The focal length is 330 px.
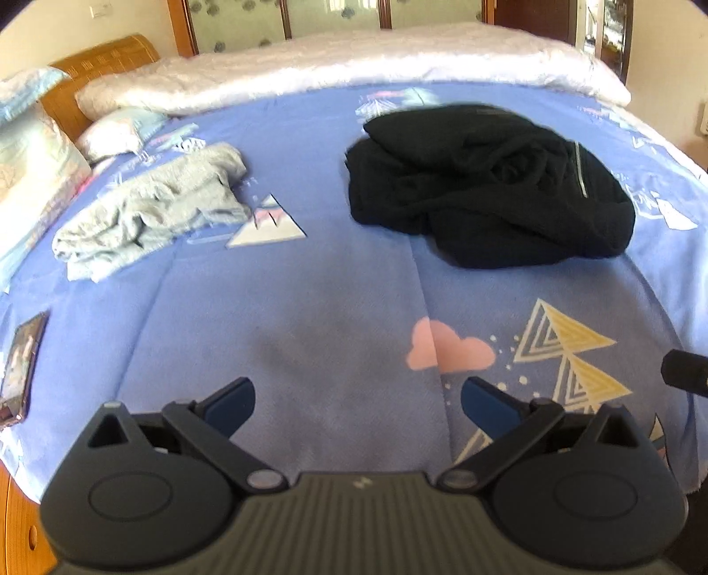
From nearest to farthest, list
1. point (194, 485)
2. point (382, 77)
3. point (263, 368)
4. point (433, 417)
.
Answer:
1. point (194, 485)
2. point (433, 417)
3. point (263, 368)
4. point (382, 77)

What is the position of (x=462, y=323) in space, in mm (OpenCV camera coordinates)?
(68, 12, 215)

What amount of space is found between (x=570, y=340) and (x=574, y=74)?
0.91m

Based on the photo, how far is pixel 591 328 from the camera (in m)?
0.20

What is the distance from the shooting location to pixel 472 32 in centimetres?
86.8

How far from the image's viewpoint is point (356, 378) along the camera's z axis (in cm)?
19.4

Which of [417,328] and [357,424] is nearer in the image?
[357,424]

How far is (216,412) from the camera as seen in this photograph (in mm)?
98

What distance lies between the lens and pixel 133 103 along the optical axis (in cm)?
66.7

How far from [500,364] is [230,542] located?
0.18 meters

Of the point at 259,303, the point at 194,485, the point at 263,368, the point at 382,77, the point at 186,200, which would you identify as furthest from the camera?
the point at 382,77

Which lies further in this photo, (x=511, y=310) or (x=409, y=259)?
(x=409, y=259)

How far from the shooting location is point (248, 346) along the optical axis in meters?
0.22

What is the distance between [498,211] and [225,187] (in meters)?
0.27

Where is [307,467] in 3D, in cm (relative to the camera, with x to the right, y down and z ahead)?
(-2.9, 8.6, 16.0)

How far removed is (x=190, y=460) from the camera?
0.06m

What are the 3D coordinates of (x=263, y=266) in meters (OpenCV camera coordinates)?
(-0.084, -0.033, 0.274)

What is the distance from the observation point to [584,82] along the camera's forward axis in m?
0.62

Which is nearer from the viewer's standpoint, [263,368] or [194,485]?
[194,485]

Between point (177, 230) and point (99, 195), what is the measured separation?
365mm

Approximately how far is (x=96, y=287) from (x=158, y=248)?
9.0cm

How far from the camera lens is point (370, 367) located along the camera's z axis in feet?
0.65

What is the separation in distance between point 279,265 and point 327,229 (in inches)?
2.31
